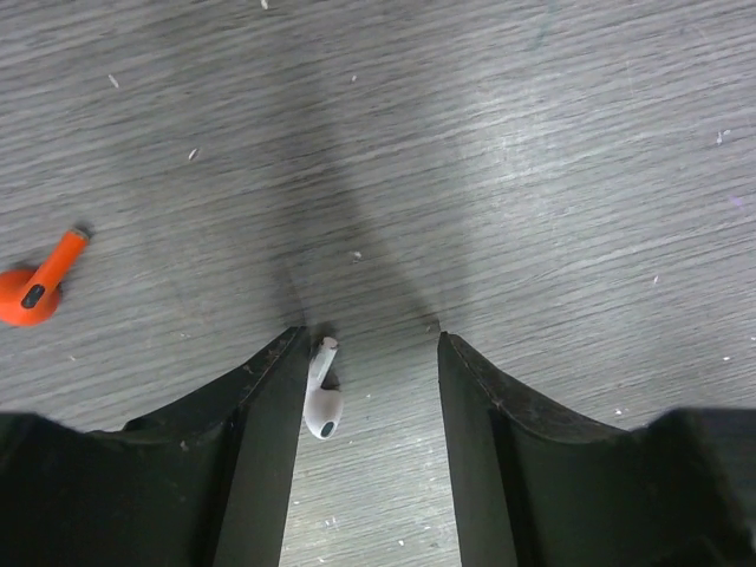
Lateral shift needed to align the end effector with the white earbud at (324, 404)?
The off-center distance of the white earbud at (324, 404) from the gripper centerline is 0.6 in left.
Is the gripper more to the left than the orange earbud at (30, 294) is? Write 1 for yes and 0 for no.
0
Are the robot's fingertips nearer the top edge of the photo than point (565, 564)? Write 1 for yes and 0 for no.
1.
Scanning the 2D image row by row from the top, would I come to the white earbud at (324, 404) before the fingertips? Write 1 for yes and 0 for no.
0.
